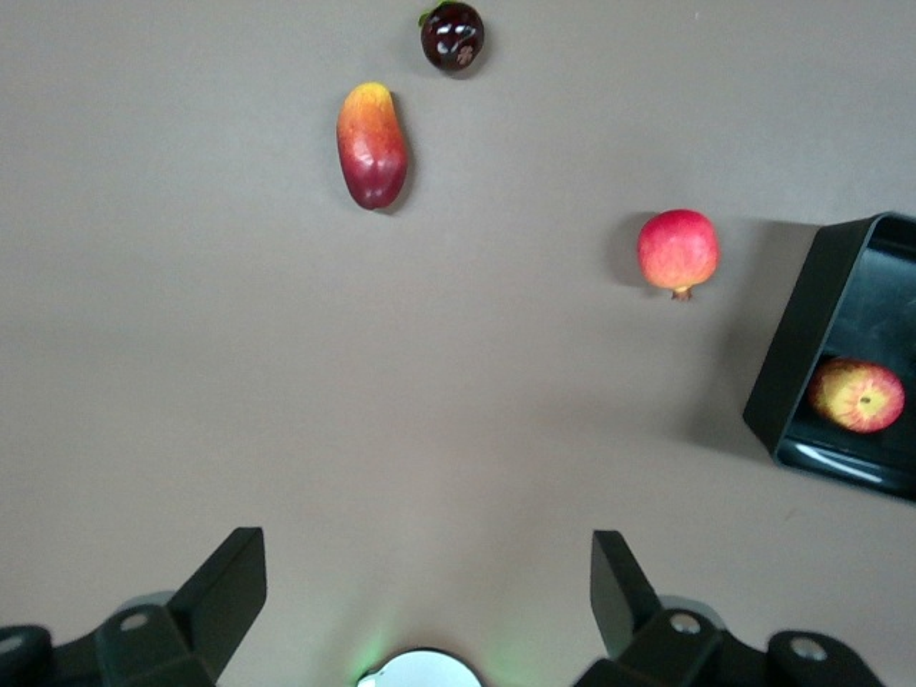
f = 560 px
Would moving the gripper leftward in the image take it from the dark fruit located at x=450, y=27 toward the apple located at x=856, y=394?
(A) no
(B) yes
(A)

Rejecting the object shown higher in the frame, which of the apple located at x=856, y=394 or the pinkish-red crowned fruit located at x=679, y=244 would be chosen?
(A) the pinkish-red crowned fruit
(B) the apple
(B)

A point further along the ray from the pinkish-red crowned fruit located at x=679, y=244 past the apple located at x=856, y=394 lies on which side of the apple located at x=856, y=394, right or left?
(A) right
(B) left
(A)

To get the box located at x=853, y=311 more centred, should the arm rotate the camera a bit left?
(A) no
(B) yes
(A)

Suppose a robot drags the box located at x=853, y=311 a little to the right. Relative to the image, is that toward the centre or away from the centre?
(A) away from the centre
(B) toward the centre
(A)

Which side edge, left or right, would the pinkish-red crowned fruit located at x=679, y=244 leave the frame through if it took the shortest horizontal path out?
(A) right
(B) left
(A)

